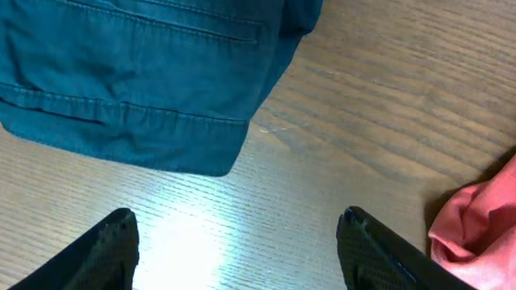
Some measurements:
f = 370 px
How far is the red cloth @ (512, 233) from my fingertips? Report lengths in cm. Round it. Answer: About 26 centimetres.
